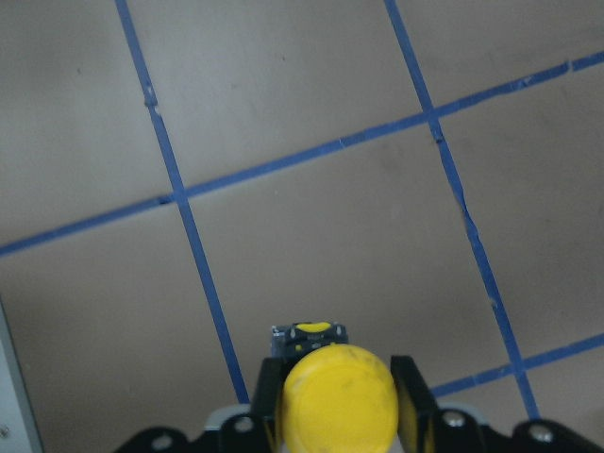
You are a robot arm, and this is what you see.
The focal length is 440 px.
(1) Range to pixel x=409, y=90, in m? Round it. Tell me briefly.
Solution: 0.40 m.
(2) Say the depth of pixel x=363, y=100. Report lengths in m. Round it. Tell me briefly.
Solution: 0.40 m from the camera.
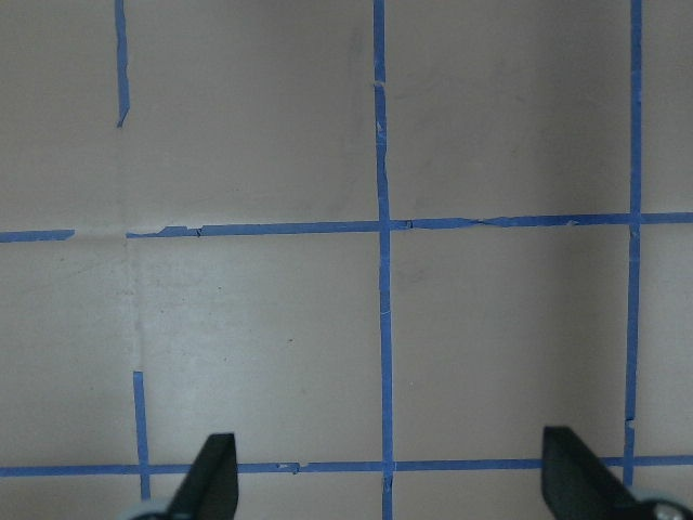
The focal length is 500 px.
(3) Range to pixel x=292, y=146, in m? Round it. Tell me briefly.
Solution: 0.48 m.
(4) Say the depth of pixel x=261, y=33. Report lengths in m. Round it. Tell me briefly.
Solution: 0.47 m from the camera.
